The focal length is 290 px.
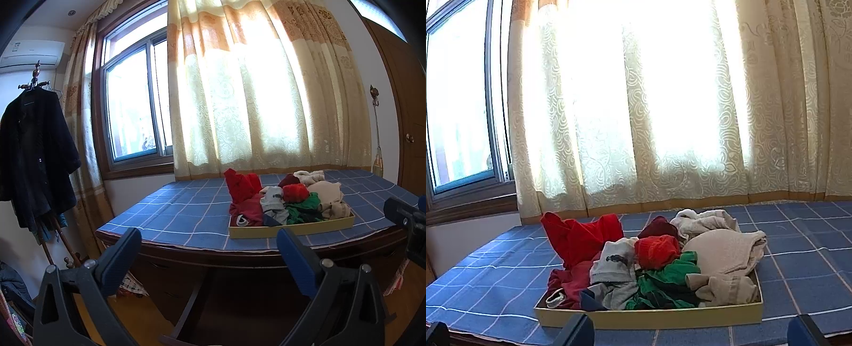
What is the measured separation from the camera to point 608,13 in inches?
30.18

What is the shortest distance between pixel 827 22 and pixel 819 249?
2.018ft

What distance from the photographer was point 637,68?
0.773 meters

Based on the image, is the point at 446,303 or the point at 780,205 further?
the point at 780,205

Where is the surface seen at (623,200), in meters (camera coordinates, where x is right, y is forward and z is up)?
(-0.047, 0.880, -0.082)

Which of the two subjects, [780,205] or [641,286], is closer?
[641,286]

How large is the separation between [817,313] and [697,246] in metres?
0.193

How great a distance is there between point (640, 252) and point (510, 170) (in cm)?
90.0

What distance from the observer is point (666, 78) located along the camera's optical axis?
766 millimetres

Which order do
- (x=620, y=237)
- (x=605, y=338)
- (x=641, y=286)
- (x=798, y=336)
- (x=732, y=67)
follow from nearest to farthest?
1. (x=798, y=336)
2. (x=605, y=338)
3. (x=641, y=286)
4. (x=620, y=237)
5. (x=732, y=67)

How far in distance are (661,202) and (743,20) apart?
0.577 m

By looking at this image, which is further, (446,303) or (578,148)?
(578,148)

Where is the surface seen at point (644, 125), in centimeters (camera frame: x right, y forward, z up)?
(1.4, 80.8, 13.3)

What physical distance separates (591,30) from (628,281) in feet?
2.351

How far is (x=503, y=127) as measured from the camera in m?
1.083

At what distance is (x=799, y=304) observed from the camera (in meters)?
0.309

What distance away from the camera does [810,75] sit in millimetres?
662

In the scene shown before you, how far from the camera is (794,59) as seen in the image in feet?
2.180

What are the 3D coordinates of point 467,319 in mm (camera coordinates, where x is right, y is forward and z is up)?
(-313, 395, -225)

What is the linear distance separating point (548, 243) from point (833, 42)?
93.1 centimetres

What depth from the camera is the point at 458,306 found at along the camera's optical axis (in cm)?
44.0

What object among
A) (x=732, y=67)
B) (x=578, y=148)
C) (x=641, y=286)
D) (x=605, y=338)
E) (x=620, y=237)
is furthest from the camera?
(x=578, y=148)

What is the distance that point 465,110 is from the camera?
113.9 centimetres
